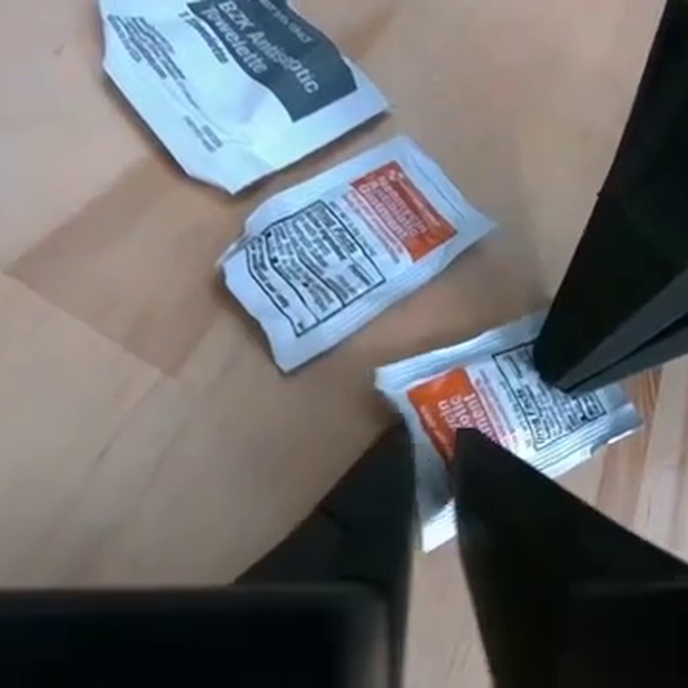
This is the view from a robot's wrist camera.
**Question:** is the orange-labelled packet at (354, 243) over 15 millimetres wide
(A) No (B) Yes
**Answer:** (B)

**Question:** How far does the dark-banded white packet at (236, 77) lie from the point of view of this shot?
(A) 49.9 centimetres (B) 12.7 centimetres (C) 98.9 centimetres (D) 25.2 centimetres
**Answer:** (B)

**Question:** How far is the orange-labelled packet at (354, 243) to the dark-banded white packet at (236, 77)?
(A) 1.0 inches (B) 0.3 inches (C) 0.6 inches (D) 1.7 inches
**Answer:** (D)

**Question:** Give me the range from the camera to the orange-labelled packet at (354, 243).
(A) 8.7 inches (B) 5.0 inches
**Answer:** (B)

